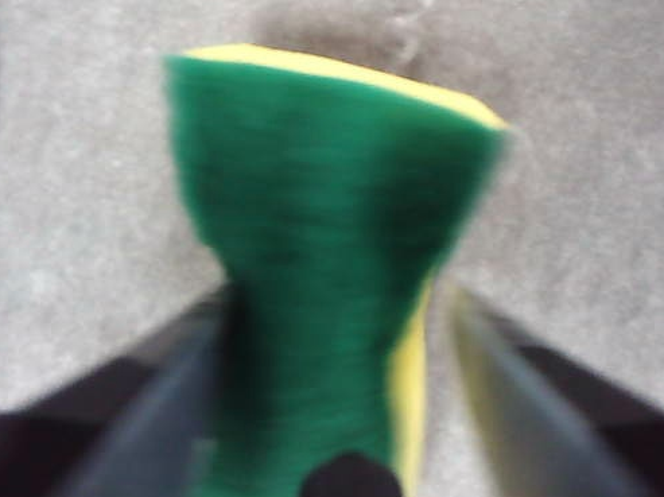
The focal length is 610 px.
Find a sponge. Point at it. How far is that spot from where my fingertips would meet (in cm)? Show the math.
Where the fingertips would meet: pixel (341, 298), depth ~ 13.4 cm
Sponge: pixel (333, 177), depth ~ 11.4 cm
Ahead = object depth - fingertip depth = 11.4 - 13.4 = -2.0 cm
Right of the fingertips ~ -0.2 cm
Down from the fingertips ~ -2.7 cm
Distance = sqrt(ahead**2 + right**2 + down**2) = sqrt((-2.0)**2 + (-0.2)**2 + (-2.7)**2) = 3.4 cm
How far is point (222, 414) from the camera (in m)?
0.125
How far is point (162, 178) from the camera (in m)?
0.153
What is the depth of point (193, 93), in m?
0.117
